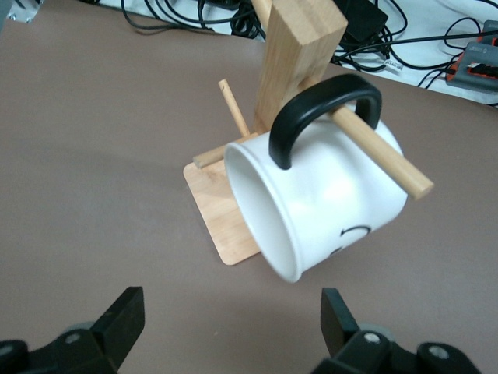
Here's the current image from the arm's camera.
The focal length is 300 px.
- How far apart sideways are the gripper tips and the white mug near (305, 210), and in what direction? Give it in cm.
= right by 3.7
- In the gripper's camera frame: up or down to point at the white mug near (305, 210)?
= up
